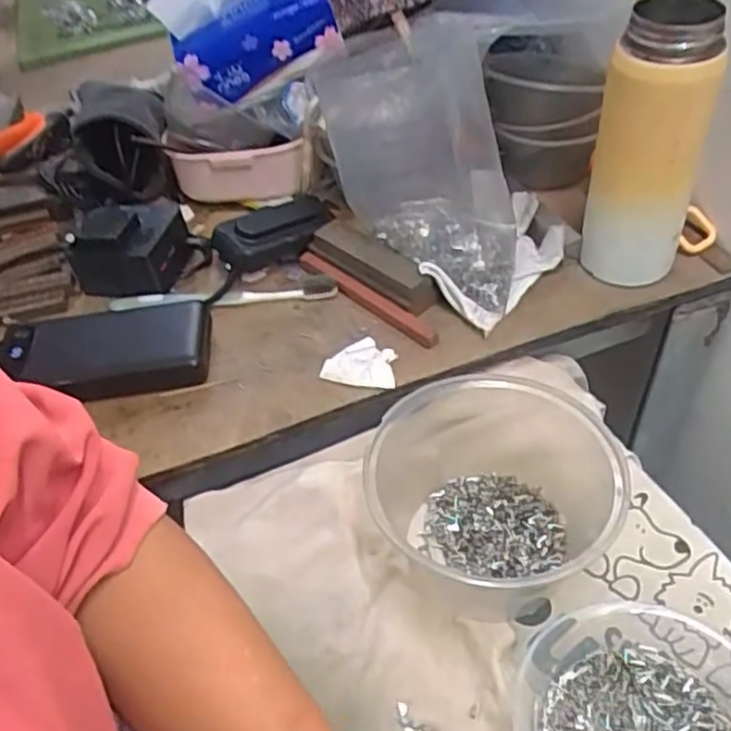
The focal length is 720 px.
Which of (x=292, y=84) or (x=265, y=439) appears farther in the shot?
(x=292, y=84)

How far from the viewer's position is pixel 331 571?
17.19 inches

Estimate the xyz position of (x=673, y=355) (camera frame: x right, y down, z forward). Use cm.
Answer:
(25.8, -0.8, 60.0)

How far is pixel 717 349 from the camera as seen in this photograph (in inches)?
23.67

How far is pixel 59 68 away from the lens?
0.929 metres

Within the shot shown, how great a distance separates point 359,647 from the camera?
1.330 feet

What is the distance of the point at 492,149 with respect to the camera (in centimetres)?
56.8

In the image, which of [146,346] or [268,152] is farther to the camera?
[268,152]

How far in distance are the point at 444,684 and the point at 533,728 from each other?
5.6 centimetres

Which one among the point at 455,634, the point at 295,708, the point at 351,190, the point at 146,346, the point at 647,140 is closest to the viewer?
the point at 295,708

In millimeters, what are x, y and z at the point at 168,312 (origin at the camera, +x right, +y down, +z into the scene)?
(-153, -42, 558)

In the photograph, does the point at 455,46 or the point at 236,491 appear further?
the point at 455,46

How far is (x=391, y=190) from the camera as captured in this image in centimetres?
58.7

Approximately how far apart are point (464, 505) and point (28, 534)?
278 millimetres

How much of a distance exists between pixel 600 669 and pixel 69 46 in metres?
1.023

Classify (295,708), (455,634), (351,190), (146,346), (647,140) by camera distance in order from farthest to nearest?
(351,190), (146,346), (647,140), (455,634), (295,708)

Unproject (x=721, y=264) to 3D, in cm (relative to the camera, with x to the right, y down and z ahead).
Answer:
(28.0, -8.0, 56.4)

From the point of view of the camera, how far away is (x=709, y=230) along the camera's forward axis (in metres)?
0.578

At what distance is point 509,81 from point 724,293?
243mm

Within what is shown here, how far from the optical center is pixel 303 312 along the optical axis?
1.866 ft

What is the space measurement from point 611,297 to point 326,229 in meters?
0.231

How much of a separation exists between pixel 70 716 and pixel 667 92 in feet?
1.499

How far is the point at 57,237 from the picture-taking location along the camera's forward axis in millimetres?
653
